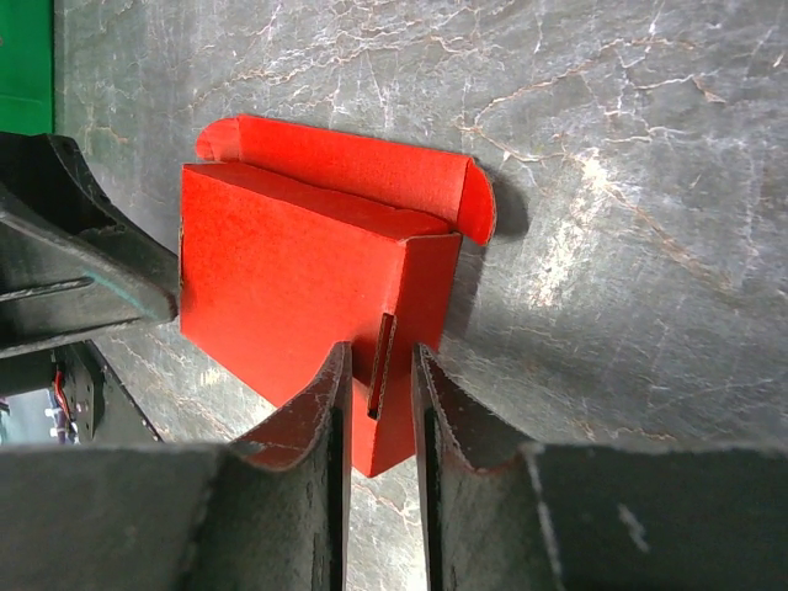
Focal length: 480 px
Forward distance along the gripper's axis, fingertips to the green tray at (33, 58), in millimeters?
298 millimeters
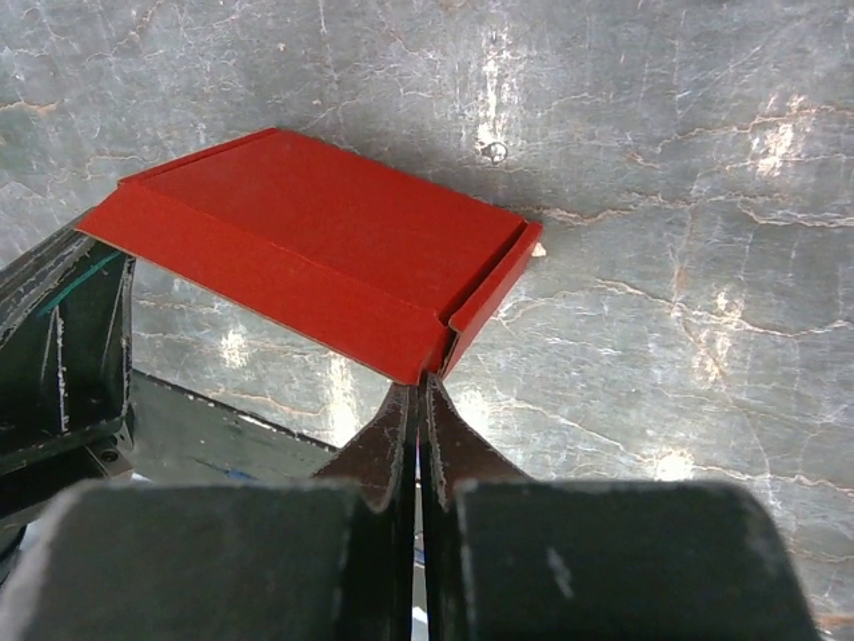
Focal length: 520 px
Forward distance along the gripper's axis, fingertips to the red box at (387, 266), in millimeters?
36 millimeters
